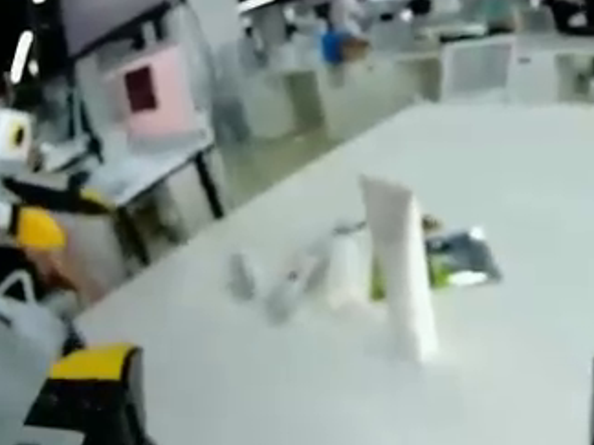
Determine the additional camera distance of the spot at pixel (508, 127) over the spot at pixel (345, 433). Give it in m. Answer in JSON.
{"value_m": 0.523}

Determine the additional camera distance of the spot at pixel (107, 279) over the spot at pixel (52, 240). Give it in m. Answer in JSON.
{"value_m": 1.467}

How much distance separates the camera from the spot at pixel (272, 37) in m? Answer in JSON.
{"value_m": 4.749}

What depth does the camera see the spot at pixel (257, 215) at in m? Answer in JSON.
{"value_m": 0.763}

